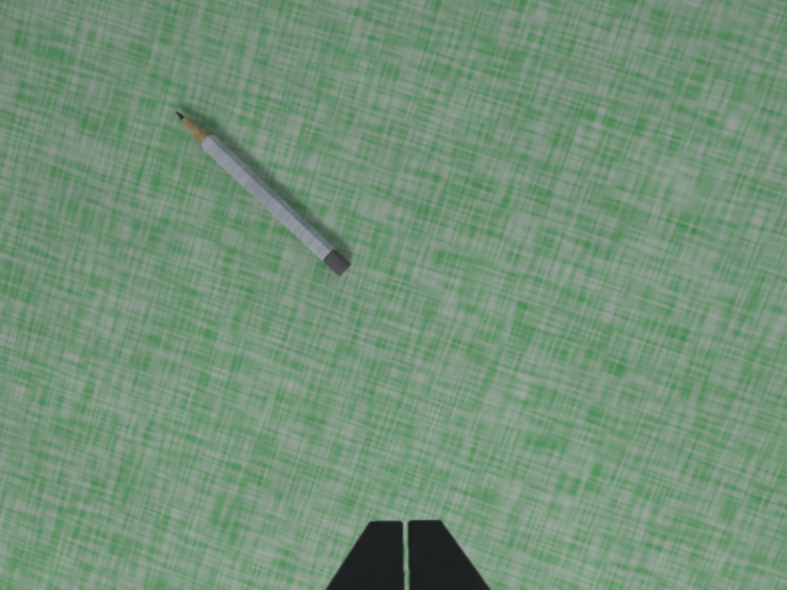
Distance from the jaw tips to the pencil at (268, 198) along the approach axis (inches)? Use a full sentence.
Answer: The along-axis distance from the fingertips to the pencil at (268, 198) works out to 8.8 inches.
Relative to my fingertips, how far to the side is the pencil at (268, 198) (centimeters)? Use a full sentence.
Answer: The lateral offset of the pencil at (268, 198) from the gripper fingertips is 7.2 centimeters to the left.
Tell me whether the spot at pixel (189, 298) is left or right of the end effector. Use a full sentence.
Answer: To center on the spot at pixel (189, 298), the arm must translate left.
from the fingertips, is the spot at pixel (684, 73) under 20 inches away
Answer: Yes
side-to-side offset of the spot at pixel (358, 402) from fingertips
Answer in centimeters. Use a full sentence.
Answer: I need to move sideways to line up with the spot at pixel (358, 402), and the move is 2.4 centimeters to the left.
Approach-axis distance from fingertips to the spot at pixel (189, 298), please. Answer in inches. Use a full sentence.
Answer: Measured along the approach axis, the fingertips are short of the spot at pixel (189, 298) by 9.1 inches.
